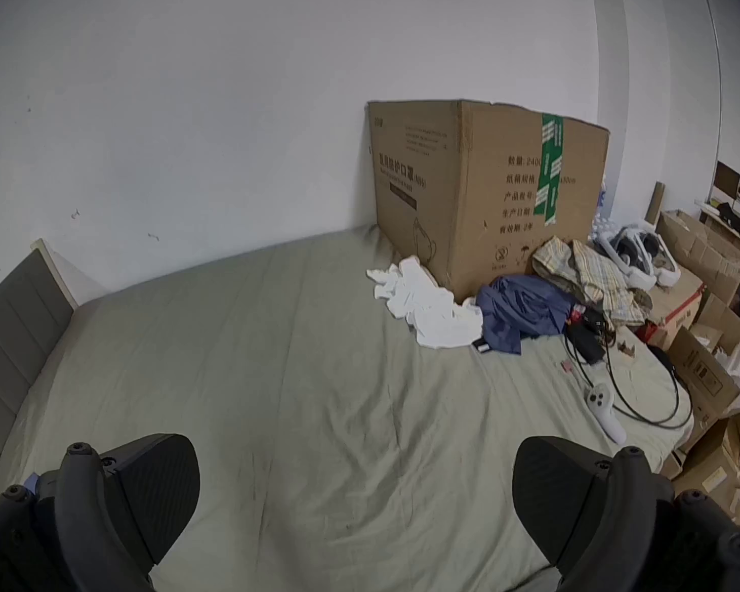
Q1. What's the distance from my viewpoint to the spot at pixel (444, 247)?
A. 32.4 cm B. 67.2 cm
A1. B. 67.2 cm

Q2. Estimate the camera's range to the spot at pixel (277, 249).
A. 63.2 cm B. 180.3 cm C. 106.7 cm D. 304.6 cm
A2. C. 106.7 cm

Q3. Please tell me whether the spot at pixel (553, 185) or the spot at pixel (372, 156) is farther from the camera.
A. the spot at pixel (553, 185) B. the spot at pixel (372, 156)
A3. B. the spot at pixel (372, 156)

Q4. Work out how far the spot at pixel (520, 485) is from the camera's viewpoint.
A. 4.1 cm B. 7.6 cm
A4. B. 7.6 cm

Q5. Compute the depth of the spot at pixel (260, 256) in camera coordinates.
A. 102.9 cm B. 49.5 cm C. 11.5 cm D. 23.9 cm
A5. A. 102.9 cm

Q6. Tell me the distance between the camera and the spot at pixel (327, 290).
A. 82.3 cm B. 48.3 cm
A6. A. 82.3 cm

